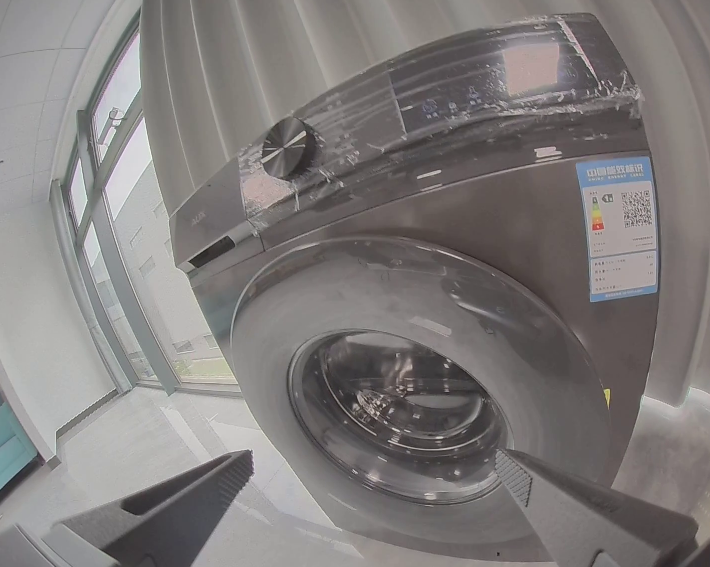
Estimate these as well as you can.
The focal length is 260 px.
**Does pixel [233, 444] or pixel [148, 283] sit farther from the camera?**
pixel [148, 283]

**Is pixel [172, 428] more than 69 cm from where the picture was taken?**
yep

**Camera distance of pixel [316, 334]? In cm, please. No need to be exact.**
30 cm

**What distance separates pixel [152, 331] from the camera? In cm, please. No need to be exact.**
201 cm

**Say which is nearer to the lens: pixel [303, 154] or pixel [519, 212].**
pixel [519, 212]

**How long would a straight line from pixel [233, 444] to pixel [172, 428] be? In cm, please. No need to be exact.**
73 cm

